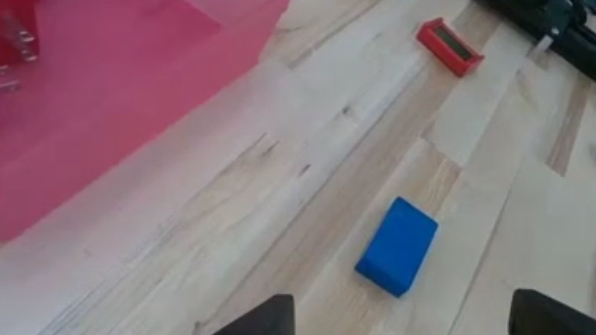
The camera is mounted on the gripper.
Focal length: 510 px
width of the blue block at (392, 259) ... 4cm.
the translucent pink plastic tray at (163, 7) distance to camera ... 38cm.
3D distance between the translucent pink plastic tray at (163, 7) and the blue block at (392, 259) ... 26cm.
